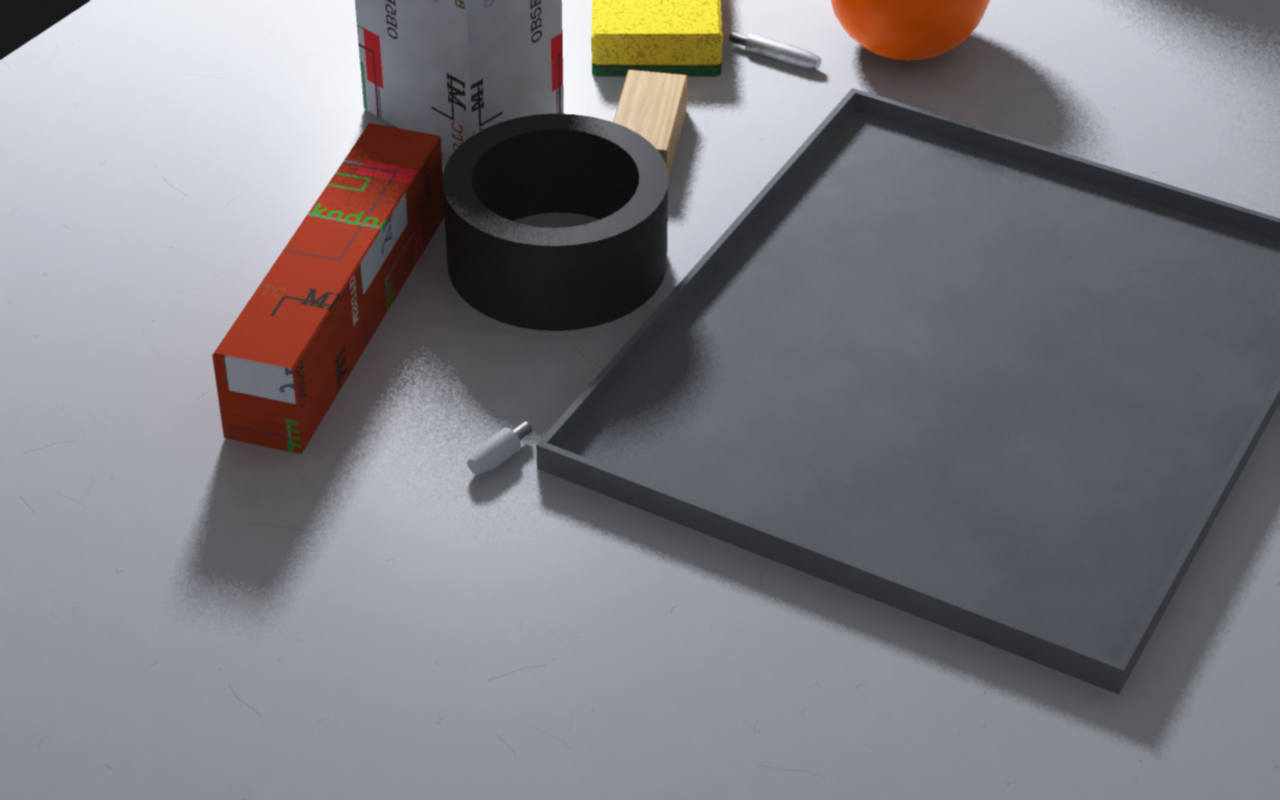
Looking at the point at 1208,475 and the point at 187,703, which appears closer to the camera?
the point at 187,703

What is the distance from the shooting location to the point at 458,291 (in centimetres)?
112.0

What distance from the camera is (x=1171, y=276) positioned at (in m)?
1.129

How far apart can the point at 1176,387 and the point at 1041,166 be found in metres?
0.168

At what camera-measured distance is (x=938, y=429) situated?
1.048 metres

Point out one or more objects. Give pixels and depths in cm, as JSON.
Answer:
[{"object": "tray", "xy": [954, 383], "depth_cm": 107.1}]

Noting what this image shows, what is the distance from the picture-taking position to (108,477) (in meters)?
1.027

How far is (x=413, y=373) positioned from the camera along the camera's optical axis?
107.9 centimetres

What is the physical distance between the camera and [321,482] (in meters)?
1.025

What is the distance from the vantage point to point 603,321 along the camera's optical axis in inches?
43.47

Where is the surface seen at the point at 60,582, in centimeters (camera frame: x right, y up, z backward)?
(-23.2, -7.3, -98.0)

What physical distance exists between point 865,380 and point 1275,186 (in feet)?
0.844

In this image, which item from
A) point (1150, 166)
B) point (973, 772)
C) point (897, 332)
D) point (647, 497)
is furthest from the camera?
point (1150, 166)

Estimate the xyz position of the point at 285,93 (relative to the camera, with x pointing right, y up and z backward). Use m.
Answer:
(-0.180, 0.156, -1.244)

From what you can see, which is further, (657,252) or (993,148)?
(993,148)

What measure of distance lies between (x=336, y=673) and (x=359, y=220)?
232 mm

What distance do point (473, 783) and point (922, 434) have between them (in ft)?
0.864

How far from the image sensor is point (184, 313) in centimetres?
110.9
